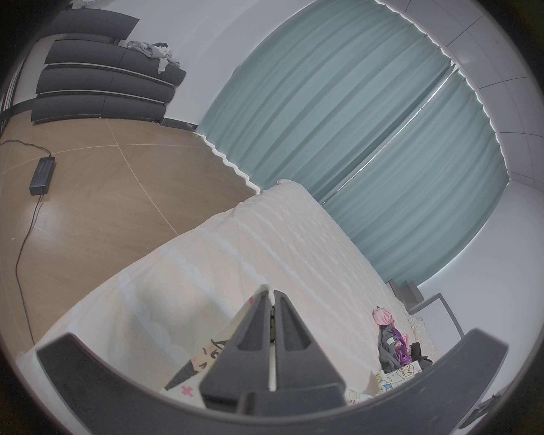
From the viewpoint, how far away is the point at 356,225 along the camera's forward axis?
4.333ft

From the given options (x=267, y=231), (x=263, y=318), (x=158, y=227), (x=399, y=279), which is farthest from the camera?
(x=399, y=279)

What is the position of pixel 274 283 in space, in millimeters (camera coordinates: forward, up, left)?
(244, -116, -5)

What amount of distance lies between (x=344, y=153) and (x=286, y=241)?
1.20m

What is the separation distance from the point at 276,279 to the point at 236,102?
170.9cm

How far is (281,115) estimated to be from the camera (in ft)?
4.05

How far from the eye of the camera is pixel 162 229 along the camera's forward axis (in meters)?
0.57

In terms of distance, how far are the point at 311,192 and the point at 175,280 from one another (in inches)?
54.25

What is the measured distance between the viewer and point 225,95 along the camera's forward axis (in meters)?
1.26

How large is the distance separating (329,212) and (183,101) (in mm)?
1803

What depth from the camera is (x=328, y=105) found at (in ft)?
3.54

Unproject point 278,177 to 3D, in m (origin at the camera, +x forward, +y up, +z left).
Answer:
(1.449, 0.403, -0.064)

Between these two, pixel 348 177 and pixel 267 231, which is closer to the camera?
pixel 267 231

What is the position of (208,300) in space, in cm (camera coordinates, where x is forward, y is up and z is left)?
(15.2, -9.9, 7.5)

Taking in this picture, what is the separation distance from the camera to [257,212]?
386 mm

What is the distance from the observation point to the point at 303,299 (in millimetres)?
264

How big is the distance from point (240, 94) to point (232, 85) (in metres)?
0.16

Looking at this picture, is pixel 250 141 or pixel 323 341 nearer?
pixel 323 341

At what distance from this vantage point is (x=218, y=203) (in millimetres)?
997

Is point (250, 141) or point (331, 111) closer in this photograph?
point (331, 111)

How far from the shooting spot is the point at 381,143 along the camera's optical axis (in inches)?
40.23

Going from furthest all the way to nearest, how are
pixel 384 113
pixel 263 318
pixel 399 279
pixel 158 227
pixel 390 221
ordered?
pixel 399 279, pixel 390 221, pixel 384 113, pixel 158 227, pixel 263 318

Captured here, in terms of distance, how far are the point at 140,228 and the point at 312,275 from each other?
0.68 metres
